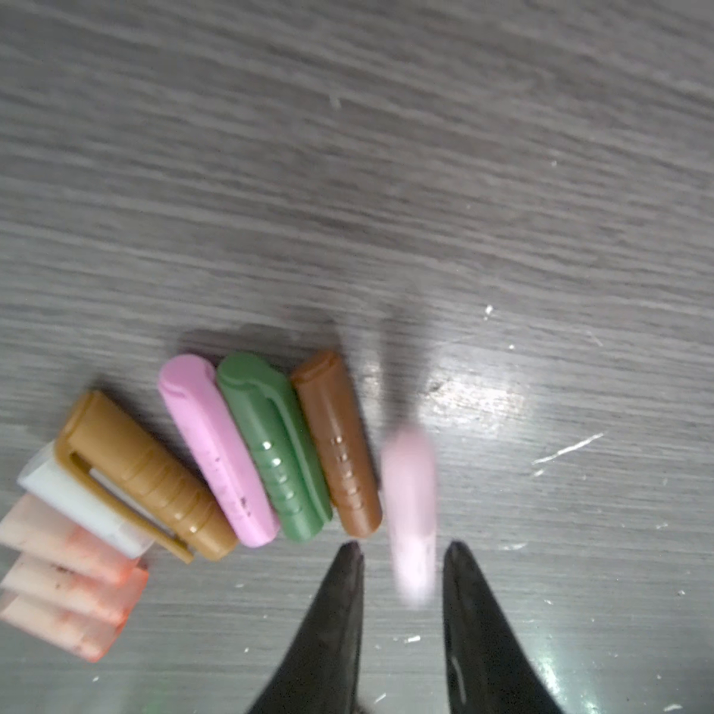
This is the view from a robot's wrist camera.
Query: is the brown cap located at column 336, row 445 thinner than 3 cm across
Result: yes
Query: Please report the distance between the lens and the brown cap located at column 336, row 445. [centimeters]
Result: The depth is 10.3 cm.
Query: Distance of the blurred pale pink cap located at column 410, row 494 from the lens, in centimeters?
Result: Maybe 11.9 cm.
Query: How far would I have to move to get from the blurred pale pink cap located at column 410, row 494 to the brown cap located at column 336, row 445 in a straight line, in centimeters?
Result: Estimated: 3.1 cm.
